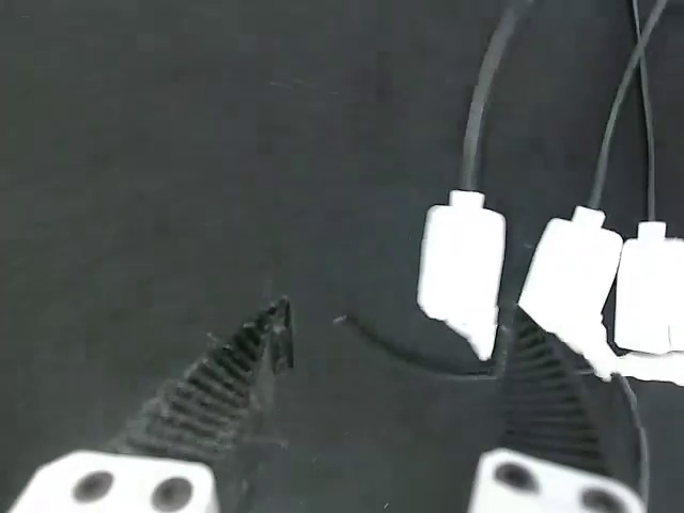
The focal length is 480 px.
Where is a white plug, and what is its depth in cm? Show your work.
Position in the image: (464, 237)
Edges: (454, 330), (468, 191)
Size in the image = √((468 − 454)² + (330 − 191)²) = 140 px
Real size ≈ 6.7 cm
Depth = focal length × real size / size in the image = 480 × 6.7 / 140 = 23.0 cm
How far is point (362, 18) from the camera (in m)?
0.205
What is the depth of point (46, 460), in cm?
25.5
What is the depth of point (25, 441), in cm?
25.3
